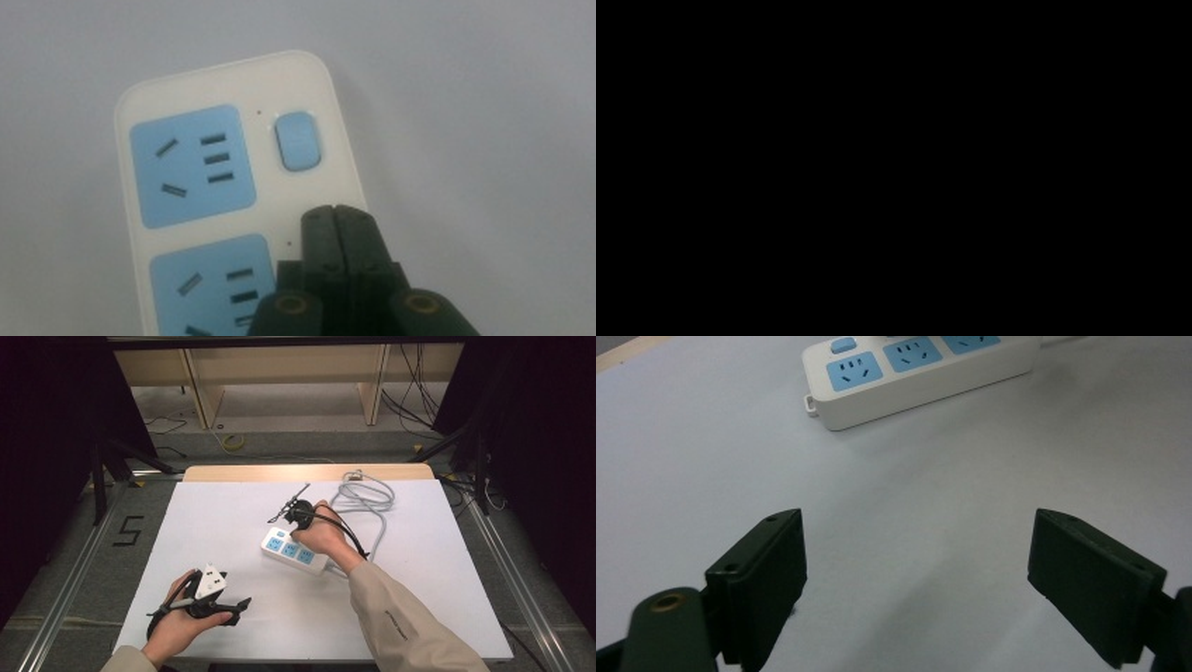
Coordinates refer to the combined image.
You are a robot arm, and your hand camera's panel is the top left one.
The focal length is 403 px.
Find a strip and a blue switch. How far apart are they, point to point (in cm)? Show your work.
Strip: at (185, 176), depth ~ 12.0 cm
Blue switch: at (298, 141), depth ~ 12.0 cm
Gap in the image plane ~ 3.5 cm
Depth gap = 12.0 - 12.0 = 0.0 cm
Distance = sqrt(gap in the image plane**2 + depth gap**2) = sqrt(3.5**2 + 0.0**2) = 3.5 cm
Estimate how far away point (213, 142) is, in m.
0.122
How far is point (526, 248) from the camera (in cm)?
14.6
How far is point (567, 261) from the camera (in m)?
0.145
